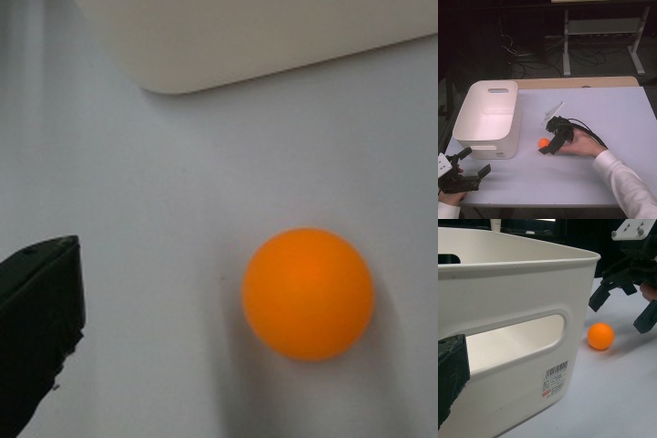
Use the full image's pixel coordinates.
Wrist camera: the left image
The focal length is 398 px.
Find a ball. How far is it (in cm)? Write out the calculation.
Location: (307, 294)
Edges: (260, 246), (354, 341)
Span in pixels = sqrt((354 - 260)^2 + (341 - 246)^2) = 134 px
Physical span: about 3.8 cm
Depth = focal length * physical span / span in pixels = 398 * 3.8 / 134 = 11.3 cm
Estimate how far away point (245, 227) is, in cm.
15.8
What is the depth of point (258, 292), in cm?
11.3
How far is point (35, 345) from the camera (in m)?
0.07
